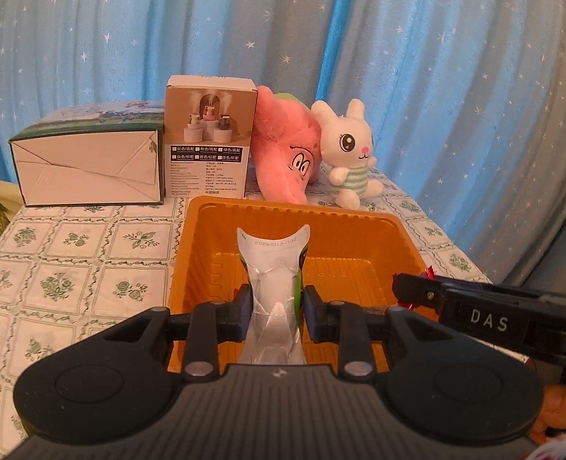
* **distance from camera to the silver snack pouch at x=274, y=281:** 15.3 cm.
* **the spot at x=340, y=111 camera depth:** 59.7 cm.
* **distance from the spot at x=161, y=122 to the silver snack pouch at x=274, y=281:** 31.6 cm.
* **deeper object, the spot at x=273, y=55 vs the spot at x=161, y=122:** The spot at x=273, y=55.
* **the spot at x=191, y=71 camera depth:** 56.8 cm.
* **further back: the spot at x=336, y=292 or the spot at x=230, y=131:** The spot at x=230, y=131.
* **the spot at x=200, y=167 distance from viewpoint:** 40.4 cm.
* **point-to-point distance the spot at x=200, y=167–the spot at x=191, y=71:** 35.3 cm.
